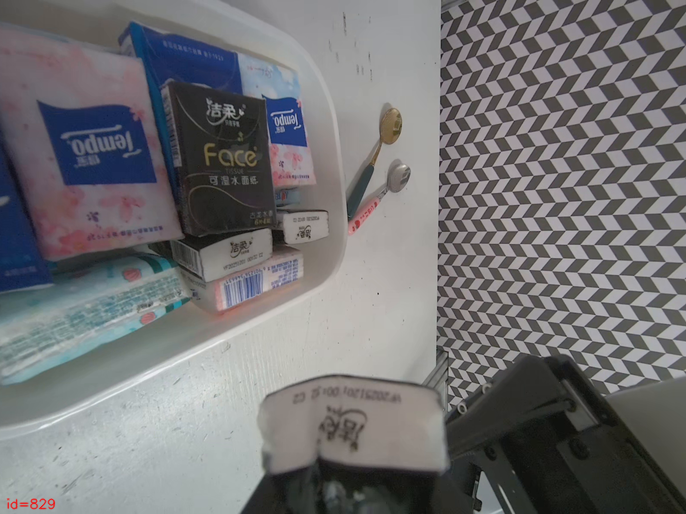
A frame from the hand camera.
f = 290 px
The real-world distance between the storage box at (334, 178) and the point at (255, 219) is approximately 9 cm.
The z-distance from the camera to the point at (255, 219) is 18 cm.
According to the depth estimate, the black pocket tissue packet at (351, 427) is 7 cm from the camera.
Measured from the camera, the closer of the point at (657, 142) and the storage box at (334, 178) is the storage box at (334, 178).
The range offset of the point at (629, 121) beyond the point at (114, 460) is 31 cm.
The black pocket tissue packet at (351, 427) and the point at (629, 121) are 67 cm apart.
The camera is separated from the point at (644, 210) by 49 cm.
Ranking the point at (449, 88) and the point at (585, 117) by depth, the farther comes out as the point at (449, 88).
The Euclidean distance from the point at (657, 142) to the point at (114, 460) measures 77 cm.
